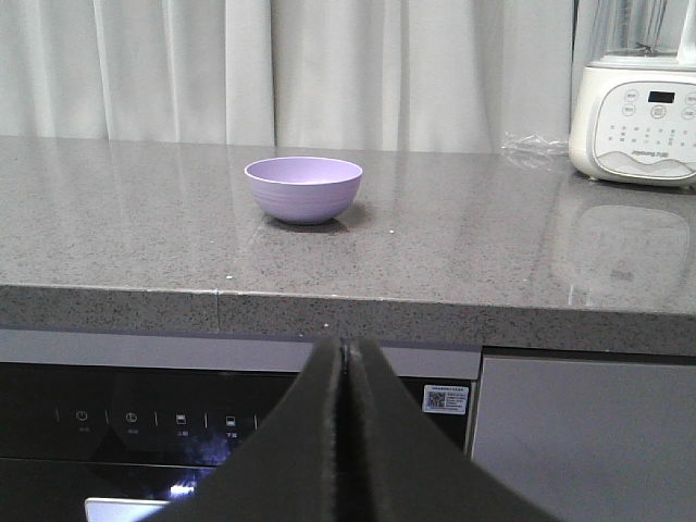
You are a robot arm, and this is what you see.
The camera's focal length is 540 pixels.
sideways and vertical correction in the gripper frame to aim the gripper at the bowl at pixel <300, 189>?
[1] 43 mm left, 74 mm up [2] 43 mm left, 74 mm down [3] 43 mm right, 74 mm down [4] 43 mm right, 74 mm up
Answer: 2
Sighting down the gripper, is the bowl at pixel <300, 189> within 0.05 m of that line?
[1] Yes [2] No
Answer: 2
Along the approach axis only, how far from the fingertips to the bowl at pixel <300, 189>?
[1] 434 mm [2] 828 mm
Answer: 1
